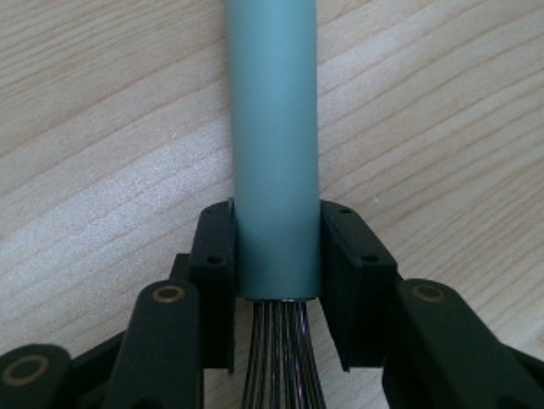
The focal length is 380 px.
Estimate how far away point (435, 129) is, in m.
0.120
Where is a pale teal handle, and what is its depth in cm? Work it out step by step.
Location: (270, 34)
Edges: (234, 150), (315, 148)
Size in pixels = √((315 - 234)² + (150 - 148)²) = 81 px
True size ≈ 1.8 cm
Distance from the camera = focal length × true size / size in pixels = 380 × 1.8 / 81 = 8.4 cm
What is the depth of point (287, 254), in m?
0.086
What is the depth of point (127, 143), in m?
0.115
